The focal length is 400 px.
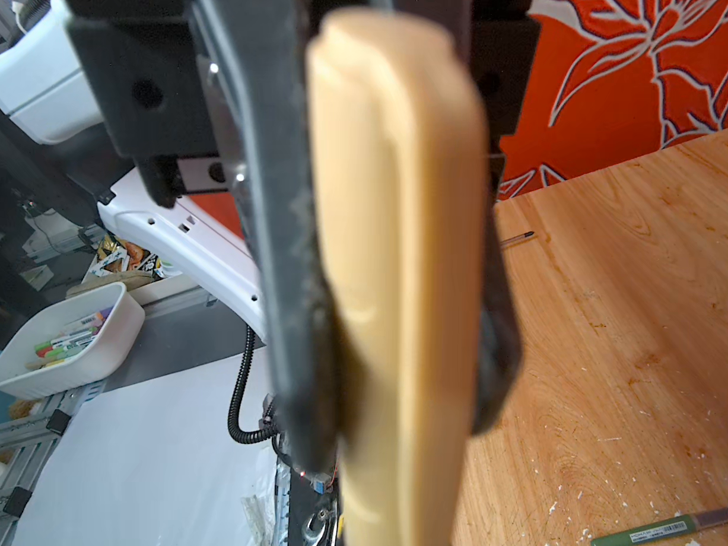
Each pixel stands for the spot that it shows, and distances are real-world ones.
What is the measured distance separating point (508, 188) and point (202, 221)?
1.750 ft

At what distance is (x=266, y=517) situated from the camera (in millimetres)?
426

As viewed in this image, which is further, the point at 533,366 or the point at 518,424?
the point at 533,366

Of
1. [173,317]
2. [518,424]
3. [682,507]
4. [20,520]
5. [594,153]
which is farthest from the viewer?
[173,317]

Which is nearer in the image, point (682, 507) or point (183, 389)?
point (682, 507)

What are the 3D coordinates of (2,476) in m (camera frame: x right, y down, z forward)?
(-0.527, 0.281, 0.612)

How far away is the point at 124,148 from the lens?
11.5 cm

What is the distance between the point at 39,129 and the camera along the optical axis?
306 millimetres

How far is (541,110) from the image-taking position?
24.41 inches

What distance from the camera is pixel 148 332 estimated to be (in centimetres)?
73.6

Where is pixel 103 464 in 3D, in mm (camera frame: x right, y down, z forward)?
(-354, 246, 561)

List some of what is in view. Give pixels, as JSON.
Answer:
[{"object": "tan cap", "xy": [391, 260]}]

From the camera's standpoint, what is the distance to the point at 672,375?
0.377 m

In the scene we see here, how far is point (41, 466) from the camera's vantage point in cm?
59.8

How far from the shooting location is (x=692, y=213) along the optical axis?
0.503m

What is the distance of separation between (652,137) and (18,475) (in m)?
1.101

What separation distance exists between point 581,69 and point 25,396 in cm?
100.9

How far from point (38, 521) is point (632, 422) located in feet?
2.363
